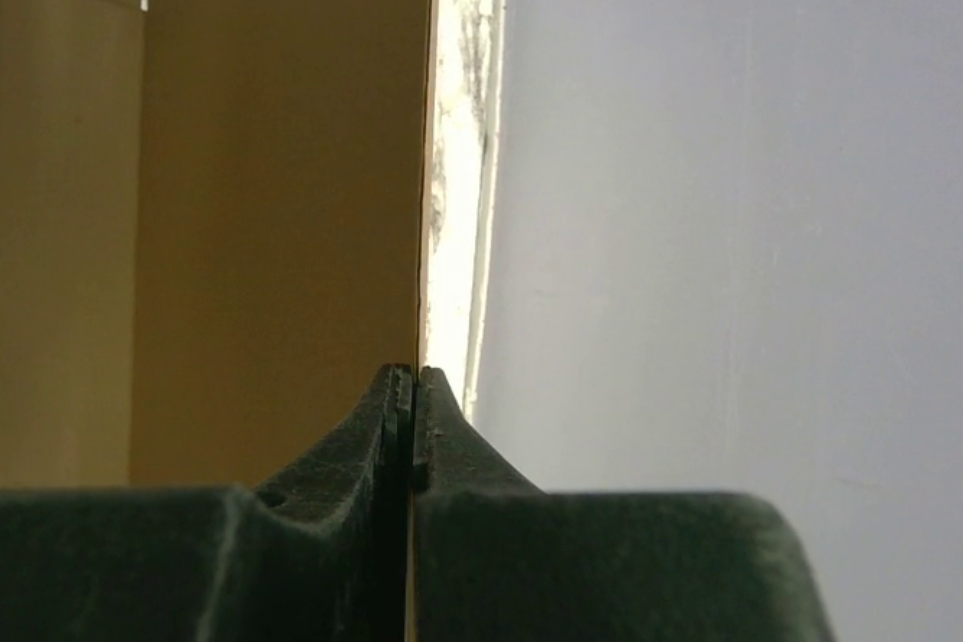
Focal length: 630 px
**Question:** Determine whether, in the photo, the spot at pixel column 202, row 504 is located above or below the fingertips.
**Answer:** below

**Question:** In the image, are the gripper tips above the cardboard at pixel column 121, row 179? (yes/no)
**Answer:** no

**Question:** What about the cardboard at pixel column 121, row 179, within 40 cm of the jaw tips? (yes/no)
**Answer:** yes

